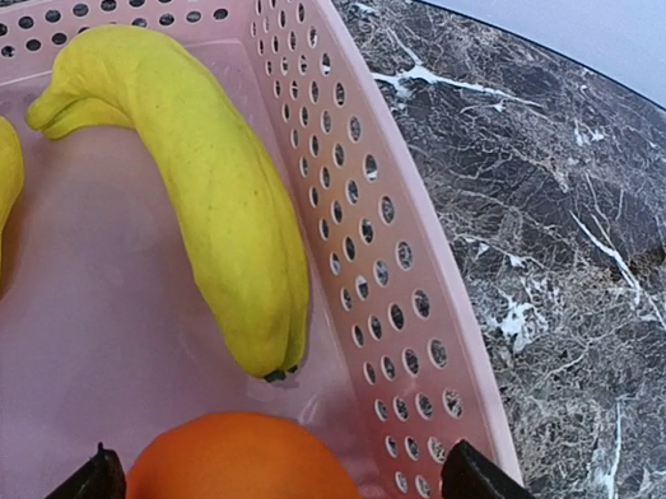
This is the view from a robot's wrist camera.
### For this image, determine the depth of the green-yellow fruit near 124,75.
Approx. 138 mm.

### Is the green-yellow fruit near 124,75 located at the right of the gripper, in this picture? Return a boolean.
False

### What up/down adjustment of the end effector, in its own frame, centers it on the green-yellow fruit near 124,75?
84 mm up.

